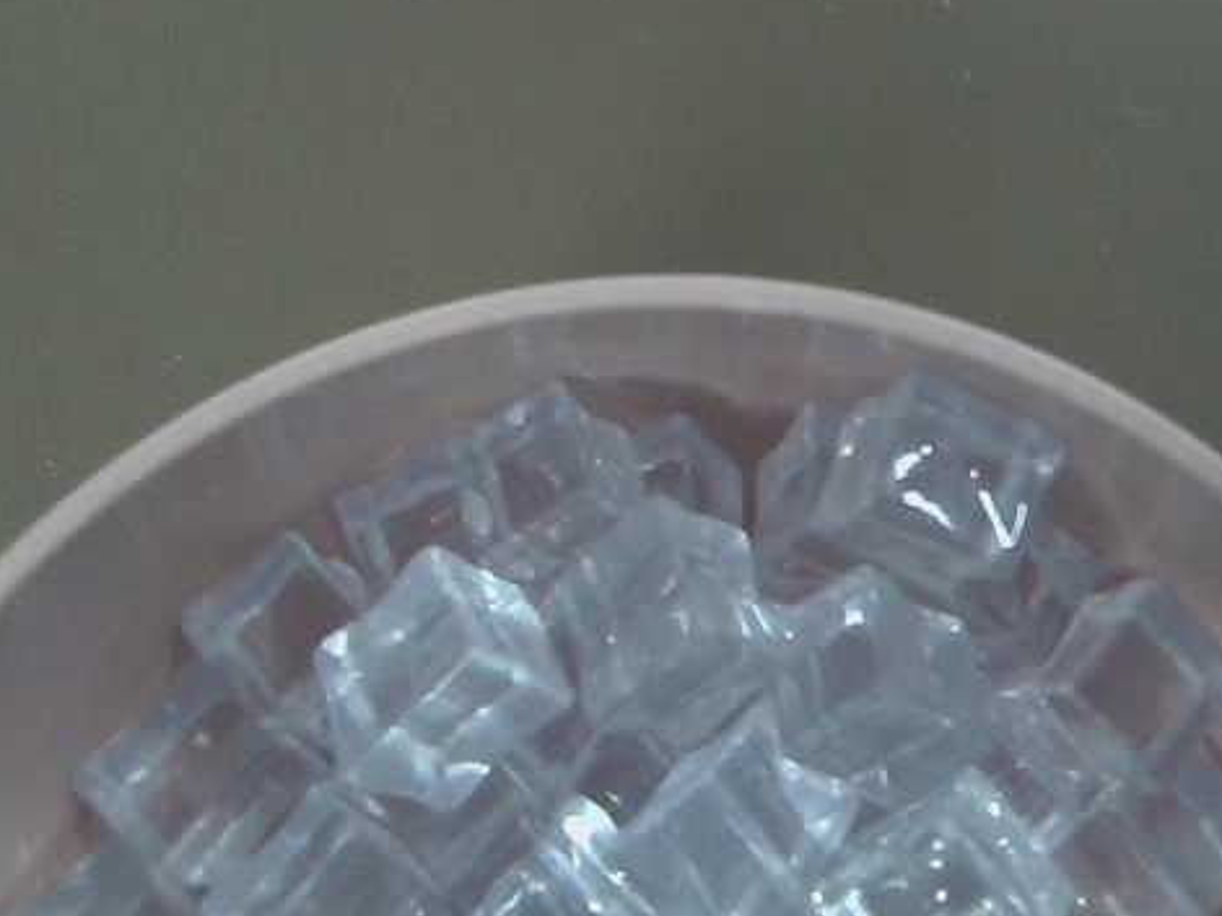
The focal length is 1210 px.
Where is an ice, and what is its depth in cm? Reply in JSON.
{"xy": [442, 678], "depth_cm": 16.2}
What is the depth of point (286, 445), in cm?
15.1
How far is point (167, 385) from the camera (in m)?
0.22
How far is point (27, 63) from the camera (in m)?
0.22
